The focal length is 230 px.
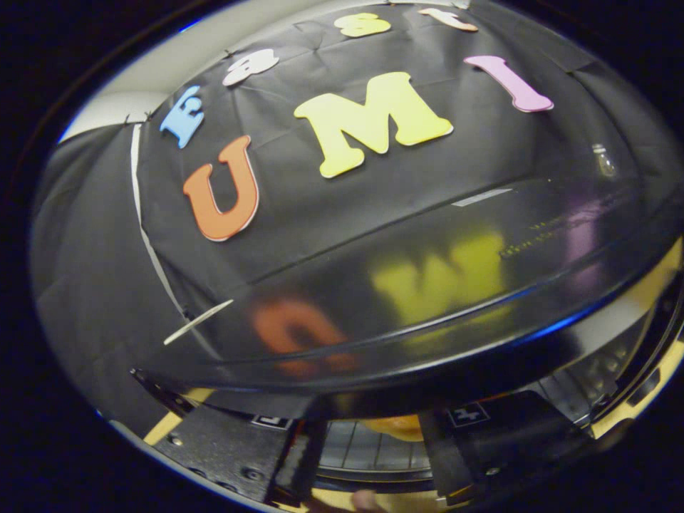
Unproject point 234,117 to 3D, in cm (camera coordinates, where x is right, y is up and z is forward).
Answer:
(-36.9, 51.2, 54.9)

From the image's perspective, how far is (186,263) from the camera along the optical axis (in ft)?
2.23

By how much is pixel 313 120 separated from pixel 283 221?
322 mm

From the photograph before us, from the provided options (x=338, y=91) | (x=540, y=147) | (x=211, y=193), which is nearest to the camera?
(x=540, y=147)

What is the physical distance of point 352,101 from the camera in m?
0.48

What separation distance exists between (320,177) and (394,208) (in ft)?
0.65

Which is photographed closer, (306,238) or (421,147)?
(421,147)

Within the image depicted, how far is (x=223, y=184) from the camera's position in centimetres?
59.5

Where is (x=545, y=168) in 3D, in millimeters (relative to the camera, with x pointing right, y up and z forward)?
(496, 260, 354)

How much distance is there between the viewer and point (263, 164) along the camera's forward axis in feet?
1.82

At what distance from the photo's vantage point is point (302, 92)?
1.637 feet

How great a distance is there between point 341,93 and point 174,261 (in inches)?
33.14

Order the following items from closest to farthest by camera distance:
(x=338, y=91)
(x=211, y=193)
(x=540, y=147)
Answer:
(x=540, y=147), (x=338, y=91), (x=211, y=193)

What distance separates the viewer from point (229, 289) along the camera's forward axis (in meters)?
0.66

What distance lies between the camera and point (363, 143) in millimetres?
491

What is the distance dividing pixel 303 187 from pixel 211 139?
0.44 metres

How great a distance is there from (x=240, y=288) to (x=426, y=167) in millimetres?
631

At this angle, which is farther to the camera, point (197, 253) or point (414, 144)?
point (197, 253)

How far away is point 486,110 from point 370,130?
0.31 meters

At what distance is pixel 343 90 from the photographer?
47.5cm

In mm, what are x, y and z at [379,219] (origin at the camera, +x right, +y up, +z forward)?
(84, 95, 508)

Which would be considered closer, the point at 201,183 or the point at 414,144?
the point at 414,144

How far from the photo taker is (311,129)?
0.52 metres
